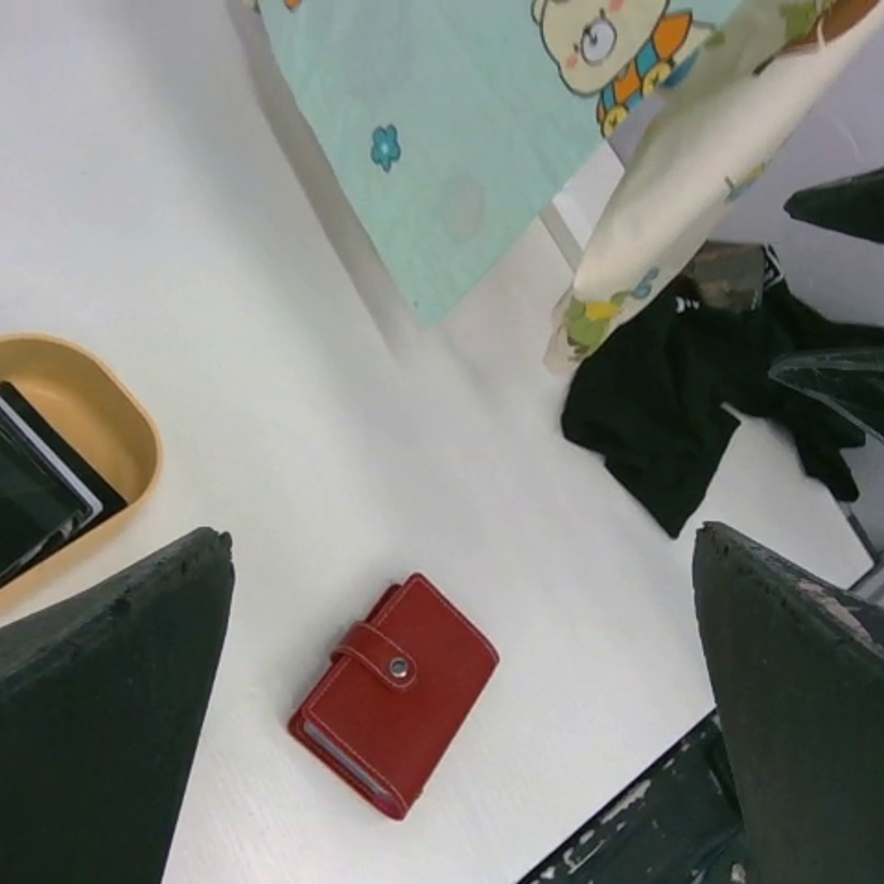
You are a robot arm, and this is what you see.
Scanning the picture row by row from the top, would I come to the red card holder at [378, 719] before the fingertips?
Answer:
No.
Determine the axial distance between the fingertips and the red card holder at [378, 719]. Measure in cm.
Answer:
6.4 cm or so.
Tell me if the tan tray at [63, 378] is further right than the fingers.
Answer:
No.
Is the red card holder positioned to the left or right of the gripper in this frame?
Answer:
The answer is left.
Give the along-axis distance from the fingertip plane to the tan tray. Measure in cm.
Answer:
The tan tray: 19.3 cm.
